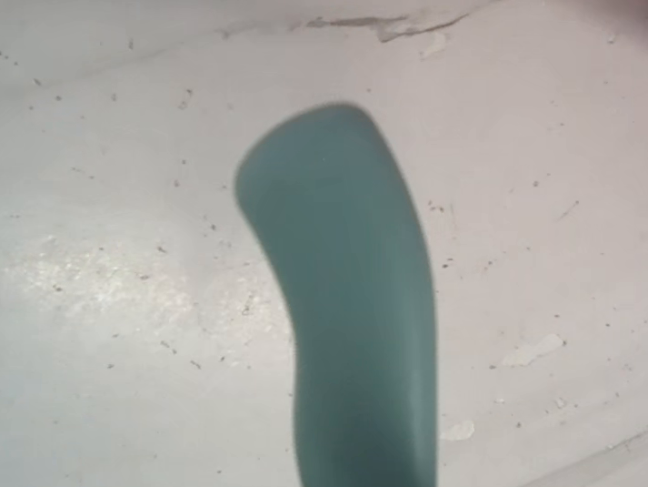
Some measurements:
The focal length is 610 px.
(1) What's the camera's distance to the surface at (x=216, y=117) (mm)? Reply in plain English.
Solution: 186 mm or so.
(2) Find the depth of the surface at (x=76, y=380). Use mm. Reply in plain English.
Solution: 206 mm, roughly.
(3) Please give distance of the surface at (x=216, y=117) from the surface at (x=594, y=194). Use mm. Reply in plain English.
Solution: They're about 159 mm apart.
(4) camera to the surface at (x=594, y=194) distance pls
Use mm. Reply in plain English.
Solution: 247 mm from the camera.
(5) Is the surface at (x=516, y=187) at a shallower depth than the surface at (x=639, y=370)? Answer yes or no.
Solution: Yes
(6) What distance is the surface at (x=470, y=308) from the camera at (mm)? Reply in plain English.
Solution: Its depth is about 250 mm.
